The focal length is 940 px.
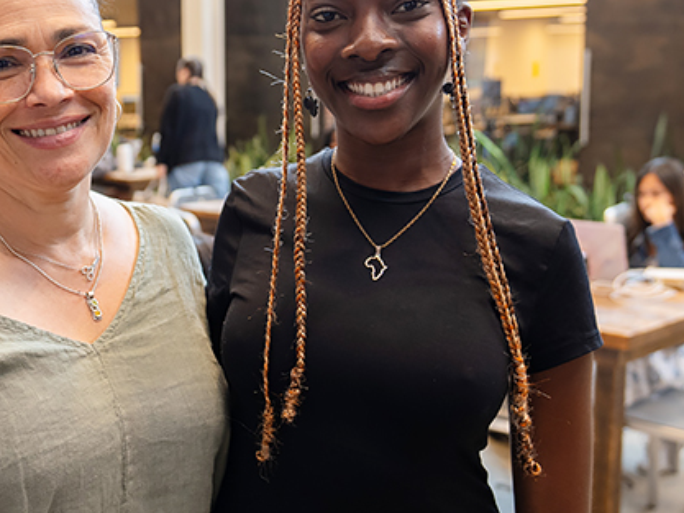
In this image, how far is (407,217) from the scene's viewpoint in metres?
1.18

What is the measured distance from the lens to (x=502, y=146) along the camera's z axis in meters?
8.53

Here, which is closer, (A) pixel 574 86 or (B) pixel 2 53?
(B) pixel 2 53

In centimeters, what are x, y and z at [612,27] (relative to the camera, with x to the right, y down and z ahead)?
(222, -191, 810)

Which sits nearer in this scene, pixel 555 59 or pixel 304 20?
pixel 304 20

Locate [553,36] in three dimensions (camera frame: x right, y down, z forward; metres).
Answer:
(1.81, -1.91, 8.41)

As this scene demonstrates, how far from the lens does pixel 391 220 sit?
1.18 m

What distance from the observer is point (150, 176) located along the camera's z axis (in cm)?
783

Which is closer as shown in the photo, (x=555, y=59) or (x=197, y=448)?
(x=197, y=448)

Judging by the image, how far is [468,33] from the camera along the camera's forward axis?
118 cm

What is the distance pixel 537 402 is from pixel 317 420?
26 centimetres

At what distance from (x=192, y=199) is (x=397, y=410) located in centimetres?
607

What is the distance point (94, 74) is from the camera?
1.21m

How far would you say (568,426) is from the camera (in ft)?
3.84

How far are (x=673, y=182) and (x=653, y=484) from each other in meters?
1.36

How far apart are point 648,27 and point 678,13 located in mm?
242

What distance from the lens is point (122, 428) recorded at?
1166mm

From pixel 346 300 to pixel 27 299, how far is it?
418mm

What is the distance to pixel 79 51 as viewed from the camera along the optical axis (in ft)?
3.92

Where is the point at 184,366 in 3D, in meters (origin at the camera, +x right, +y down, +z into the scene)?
(-0.21, 0.15, 1.25)

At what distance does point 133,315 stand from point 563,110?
7.64 metres
